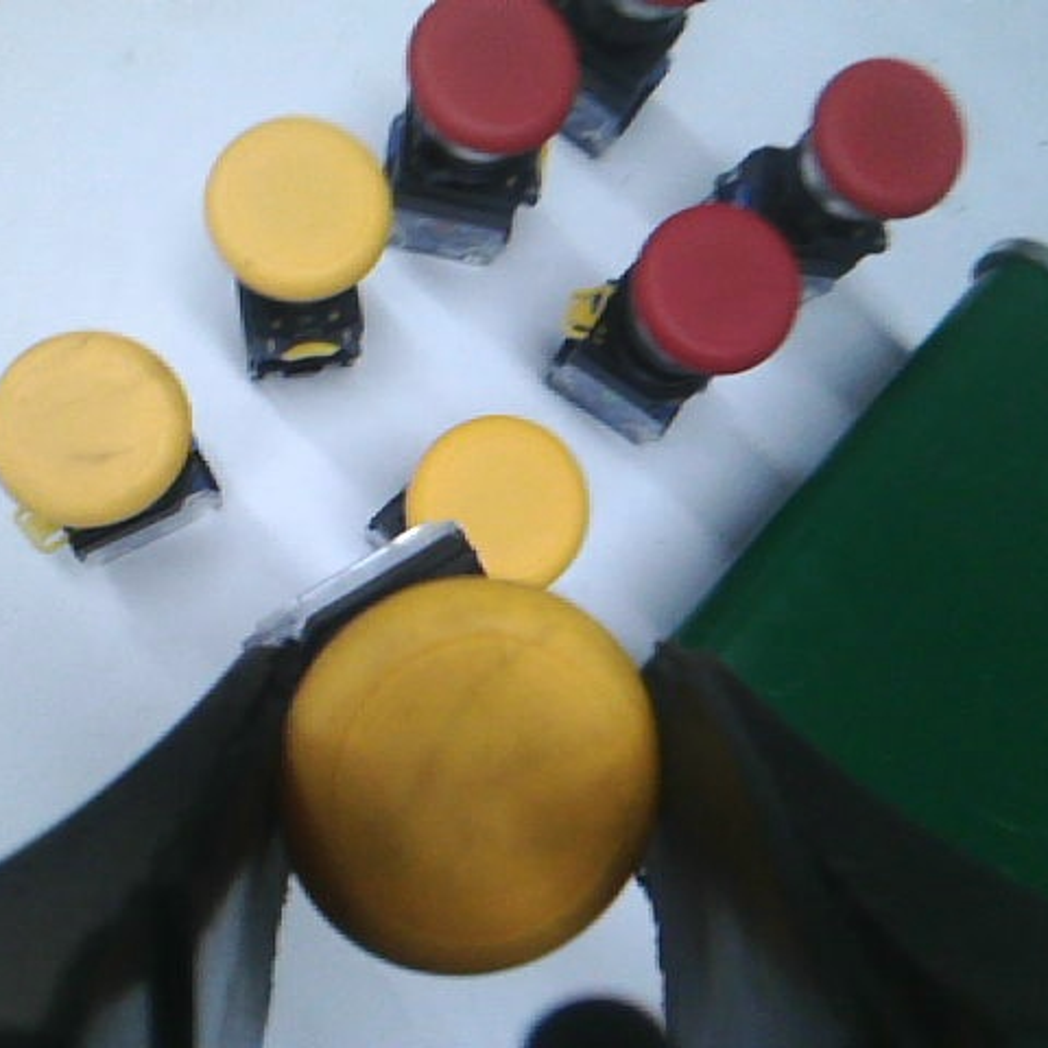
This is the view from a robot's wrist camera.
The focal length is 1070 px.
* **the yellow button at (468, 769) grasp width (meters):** 0.038
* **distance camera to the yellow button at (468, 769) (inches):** 4.2
